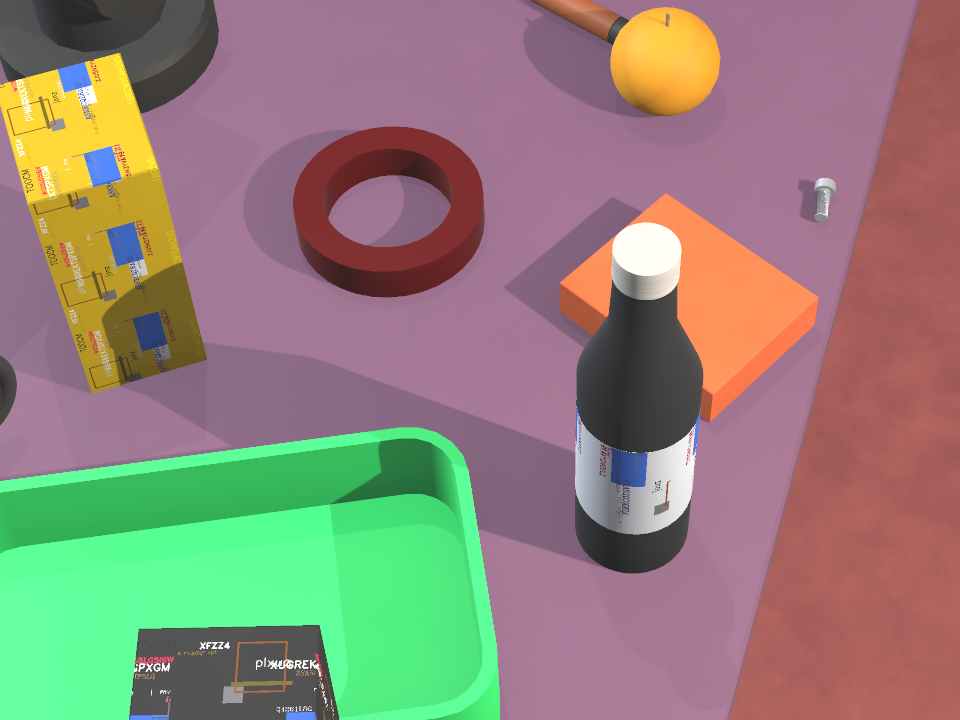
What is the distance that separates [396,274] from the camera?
43.75 inches

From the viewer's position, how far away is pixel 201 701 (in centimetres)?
75.5

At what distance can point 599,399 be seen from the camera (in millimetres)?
905

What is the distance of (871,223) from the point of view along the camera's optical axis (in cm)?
210.8

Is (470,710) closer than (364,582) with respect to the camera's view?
Yes

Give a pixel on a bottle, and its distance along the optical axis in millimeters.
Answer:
(637,412), 900 millimeters

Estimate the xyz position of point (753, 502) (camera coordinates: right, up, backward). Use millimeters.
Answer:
(146, -76, -1038)

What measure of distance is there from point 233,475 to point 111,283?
122 millimetres

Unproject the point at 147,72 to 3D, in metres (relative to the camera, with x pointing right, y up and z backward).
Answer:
(-0.204, 0.176, -1.195)

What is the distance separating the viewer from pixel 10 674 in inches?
38.97

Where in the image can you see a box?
[103, 220]

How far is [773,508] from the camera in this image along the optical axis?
103.6 cm

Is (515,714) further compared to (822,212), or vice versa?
(822,212)

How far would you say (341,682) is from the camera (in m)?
0.981

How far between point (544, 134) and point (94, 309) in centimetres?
31.3

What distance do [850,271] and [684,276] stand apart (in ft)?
3.334

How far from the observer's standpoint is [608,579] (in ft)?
3.326

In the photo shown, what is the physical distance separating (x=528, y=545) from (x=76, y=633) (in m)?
0.239

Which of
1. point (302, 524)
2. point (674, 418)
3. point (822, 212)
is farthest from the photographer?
point (822, 212)
